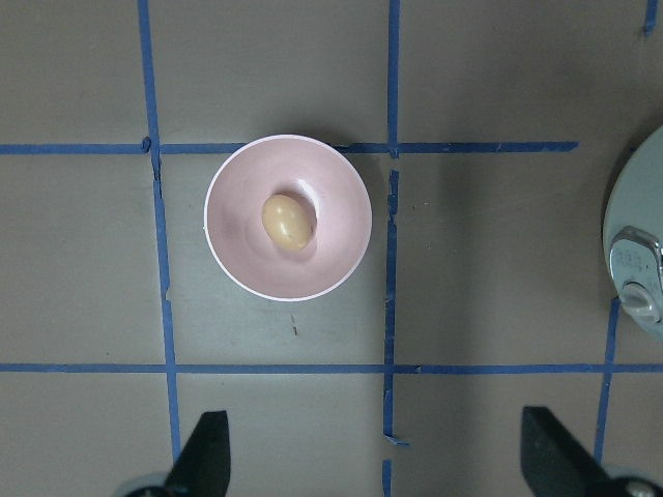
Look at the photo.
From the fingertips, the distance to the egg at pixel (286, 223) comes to 313 mm.
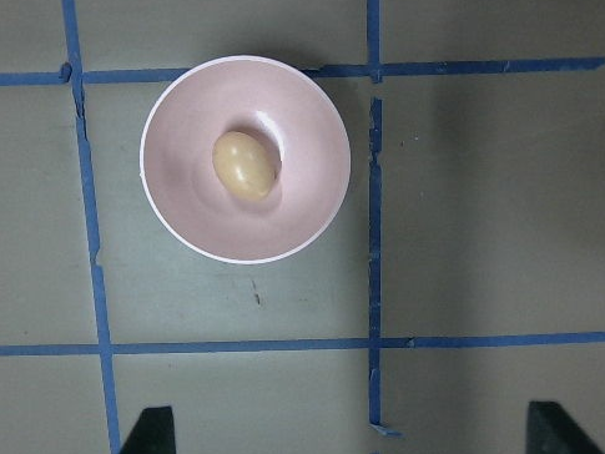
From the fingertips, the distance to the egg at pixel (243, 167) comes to 300 mm.
